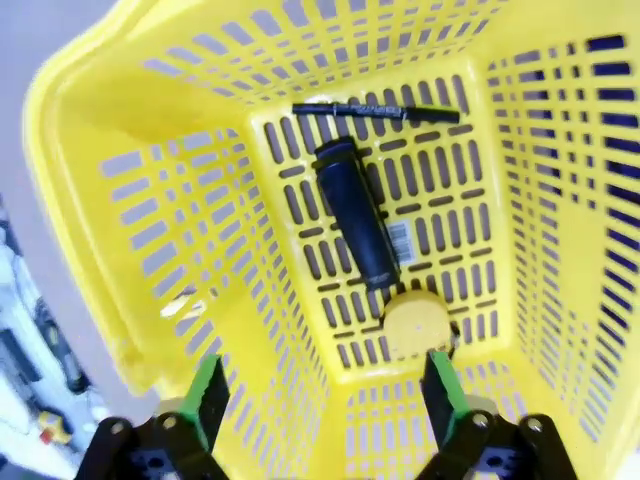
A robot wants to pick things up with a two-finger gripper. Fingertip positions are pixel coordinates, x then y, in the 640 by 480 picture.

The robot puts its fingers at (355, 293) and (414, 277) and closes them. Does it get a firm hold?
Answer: No

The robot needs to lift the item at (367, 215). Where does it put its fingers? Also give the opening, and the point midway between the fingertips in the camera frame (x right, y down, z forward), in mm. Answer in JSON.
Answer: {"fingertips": [[327, 219], [389, 199]], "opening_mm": 52, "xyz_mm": [30, -31, 285]}

